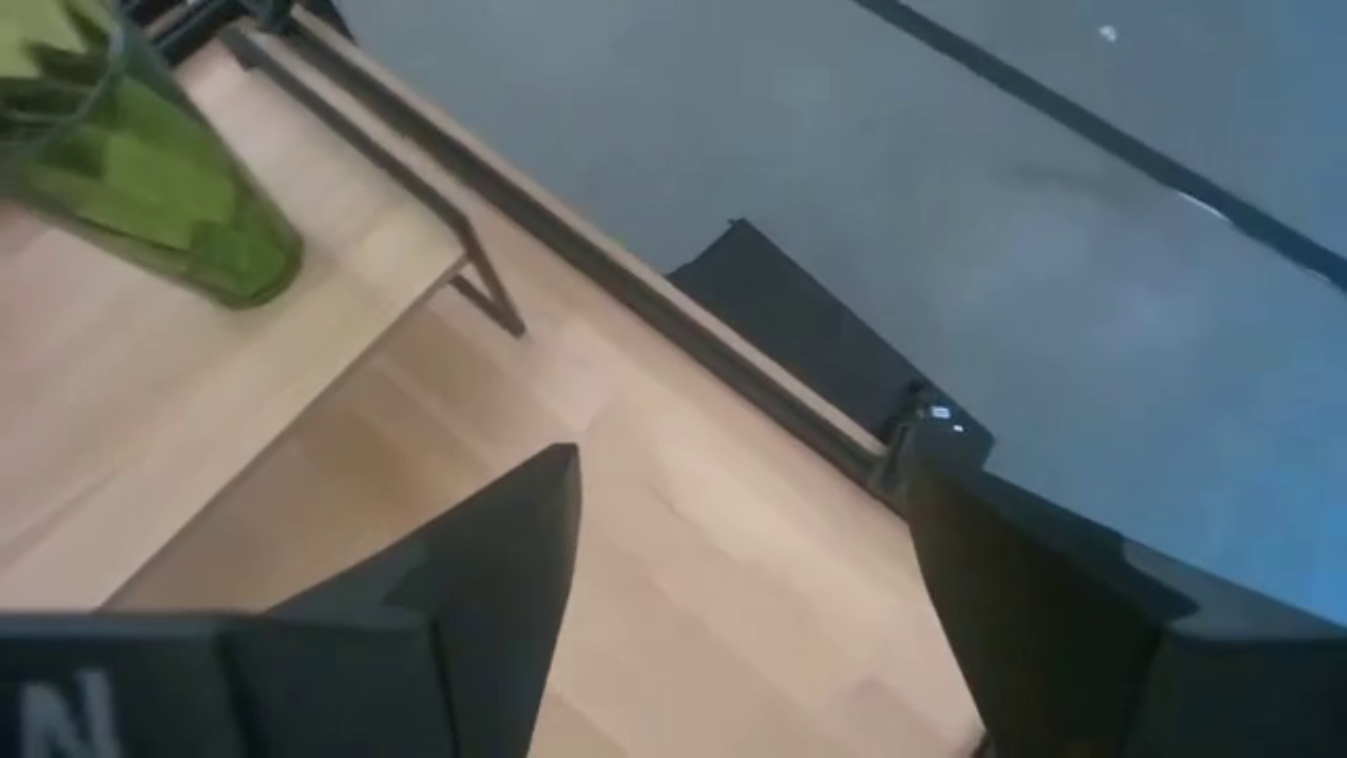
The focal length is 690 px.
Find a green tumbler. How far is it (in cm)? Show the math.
Position in the image: (135, 156)
Edges: (51, 216), (194, 105)
Apparent size = sqrt((194 - 51)**2 + (216 - 105)**2) = 181 px
True size ~ 7.1 cm
Depth = focal length * true size / apparent size = 690 * 7.1 / 181 = 27.1 cm
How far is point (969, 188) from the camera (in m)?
1.512
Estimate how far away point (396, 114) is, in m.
0.565
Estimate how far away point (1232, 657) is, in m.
0.050
